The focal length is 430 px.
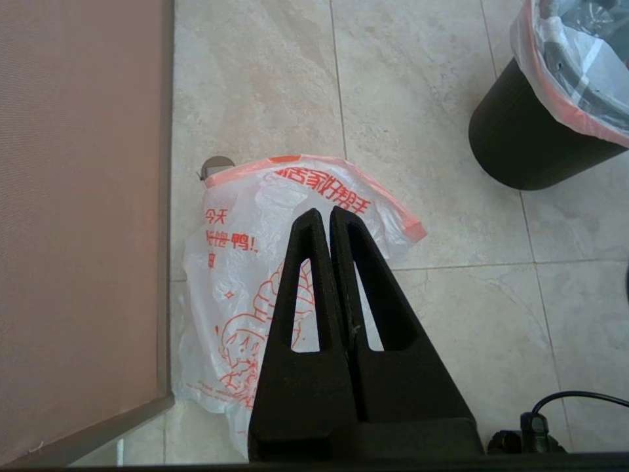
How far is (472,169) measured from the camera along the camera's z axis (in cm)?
77.8

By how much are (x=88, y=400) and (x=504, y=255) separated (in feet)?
2.137

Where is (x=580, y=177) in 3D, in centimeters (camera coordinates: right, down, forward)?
(47.9, -10.6, 79.8)

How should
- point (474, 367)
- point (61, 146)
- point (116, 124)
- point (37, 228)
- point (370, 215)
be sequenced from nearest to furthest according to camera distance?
point (37, 228)
point (61, 146)
point (116, 124)
point (370, 215)
point (474, 367)

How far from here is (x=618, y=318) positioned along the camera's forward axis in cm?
73.0

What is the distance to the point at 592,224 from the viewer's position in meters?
0.773

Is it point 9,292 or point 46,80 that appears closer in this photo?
point 9,292

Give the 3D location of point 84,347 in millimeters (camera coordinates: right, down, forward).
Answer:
(-216, 105, 385)

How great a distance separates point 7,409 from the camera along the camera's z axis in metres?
0.283

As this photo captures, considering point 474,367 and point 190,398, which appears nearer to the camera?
point 190,398

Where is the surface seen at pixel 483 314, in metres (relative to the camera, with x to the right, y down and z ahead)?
(0.273, 0.128, 0.707)

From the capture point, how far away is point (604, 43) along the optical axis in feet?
1.721

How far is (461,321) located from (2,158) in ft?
2.111

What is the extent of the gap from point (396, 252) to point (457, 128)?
321 millimetres

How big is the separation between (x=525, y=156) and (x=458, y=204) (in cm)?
12.6

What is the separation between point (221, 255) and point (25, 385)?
23.0 centimetres

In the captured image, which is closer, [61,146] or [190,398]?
[61,146]

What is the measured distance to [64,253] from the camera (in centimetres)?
36.5

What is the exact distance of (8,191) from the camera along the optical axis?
11.73 inches

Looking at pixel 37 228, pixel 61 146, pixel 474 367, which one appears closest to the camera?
pixel 37 228

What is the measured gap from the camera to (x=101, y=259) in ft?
1.409

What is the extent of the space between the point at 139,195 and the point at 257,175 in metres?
0.161

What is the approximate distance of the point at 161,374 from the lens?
55.7 cm
